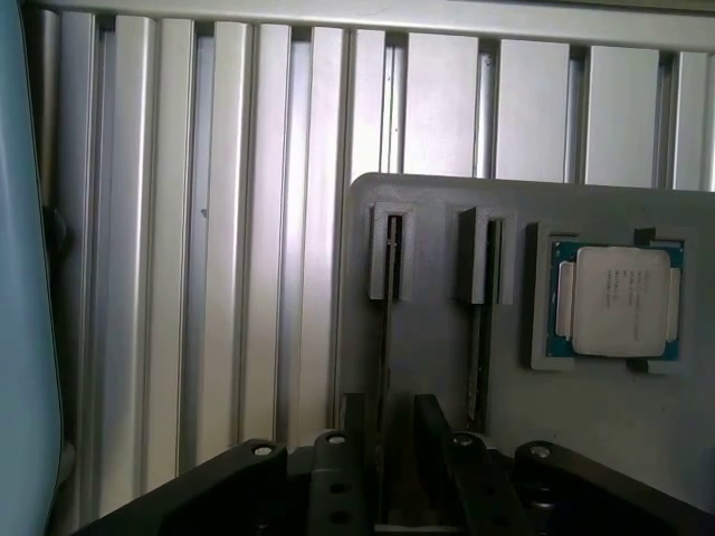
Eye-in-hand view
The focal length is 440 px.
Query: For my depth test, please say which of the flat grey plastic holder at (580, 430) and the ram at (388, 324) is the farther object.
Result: The flat grey plastic holder
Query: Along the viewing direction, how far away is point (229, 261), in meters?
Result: 0.18 m
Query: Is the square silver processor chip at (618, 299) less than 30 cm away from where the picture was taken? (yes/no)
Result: Yes
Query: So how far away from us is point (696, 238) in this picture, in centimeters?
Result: 17 cm
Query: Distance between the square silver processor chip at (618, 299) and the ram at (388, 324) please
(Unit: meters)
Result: 0.09 m
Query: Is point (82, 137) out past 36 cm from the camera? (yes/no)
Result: No
